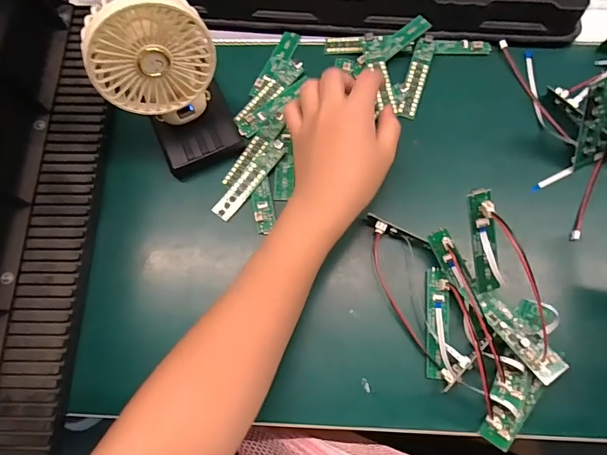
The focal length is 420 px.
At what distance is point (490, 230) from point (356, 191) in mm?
97

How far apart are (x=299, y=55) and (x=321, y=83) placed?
4.05 inches

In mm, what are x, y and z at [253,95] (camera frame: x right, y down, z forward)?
(-48, -125, 400)

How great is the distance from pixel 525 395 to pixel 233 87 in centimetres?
35.6

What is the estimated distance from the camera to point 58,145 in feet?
1.204

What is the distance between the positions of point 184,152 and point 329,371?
8.62 inches

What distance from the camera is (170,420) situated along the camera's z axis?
0.258 m

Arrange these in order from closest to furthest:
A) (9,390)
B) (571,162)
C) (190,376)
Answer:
(190,376)
(9,390)
(571,162)

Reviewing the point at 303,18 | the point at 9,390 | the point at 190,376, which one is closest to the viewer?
the point at 190,376

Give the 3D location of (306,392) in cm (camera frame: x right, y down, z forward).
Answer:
(0.2, 12.3, 31.4)

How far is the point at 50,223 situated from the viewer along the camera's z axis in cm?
35.2

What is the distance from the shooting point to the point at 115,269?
0.396 m

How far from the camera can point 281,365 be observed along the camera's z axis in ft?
1.034

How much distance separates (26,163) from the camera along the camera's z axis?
14.29 inches

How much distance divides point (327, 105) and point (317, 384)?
0.687 ft

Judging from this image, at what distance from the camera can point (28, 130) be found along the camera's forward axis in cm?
36.3

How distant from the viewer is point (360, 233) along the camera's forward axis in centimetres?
35.3

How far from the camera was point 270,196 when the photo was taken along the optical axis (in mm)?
370

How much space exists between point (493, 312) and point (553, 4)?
0.285 m

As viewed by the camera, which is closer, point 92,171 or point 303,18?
point 92,171

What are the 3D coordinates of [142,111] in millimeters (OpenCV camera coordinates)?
(-126, -90, 329)

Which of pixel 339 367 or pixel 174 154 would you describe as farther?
pixel 174 154
